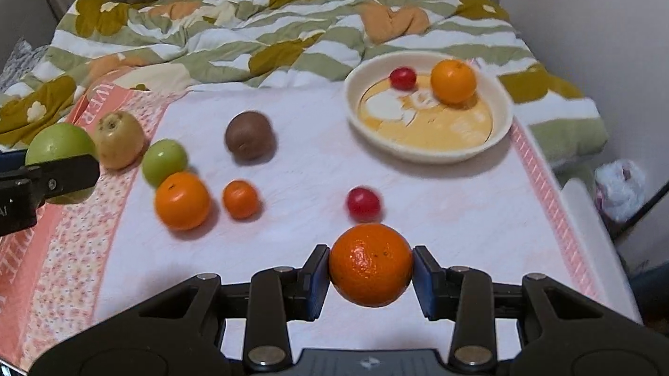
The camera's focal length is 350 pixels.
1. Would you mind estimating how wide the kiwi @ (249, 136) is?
0.053 meters
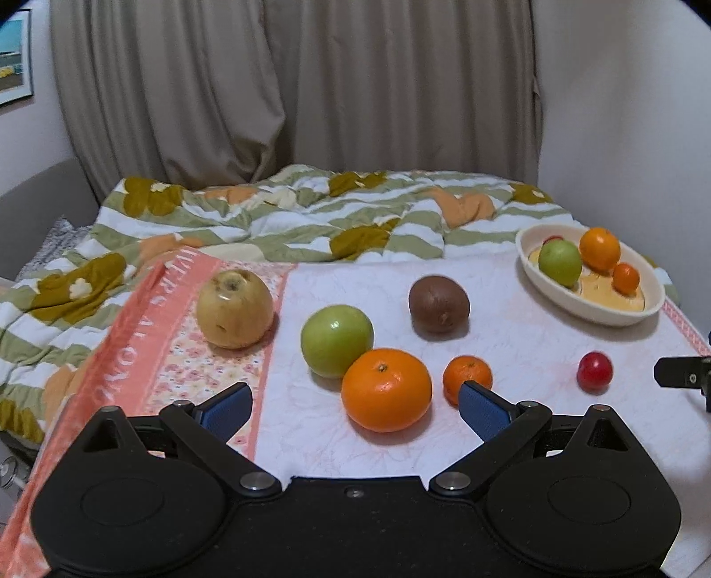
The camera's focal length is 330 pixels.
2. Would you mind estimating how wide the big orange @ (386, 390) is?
0.057 meters
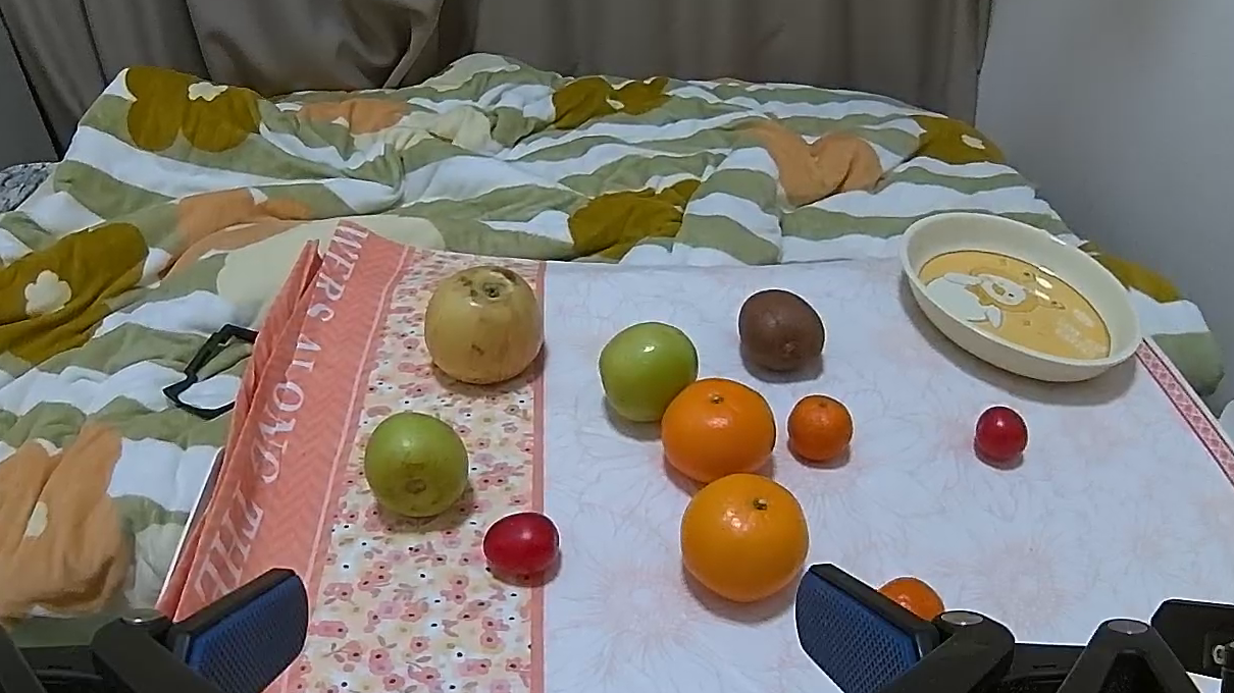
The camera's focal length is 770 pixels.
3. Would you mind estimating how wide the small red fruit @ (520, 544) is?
0.034 meters
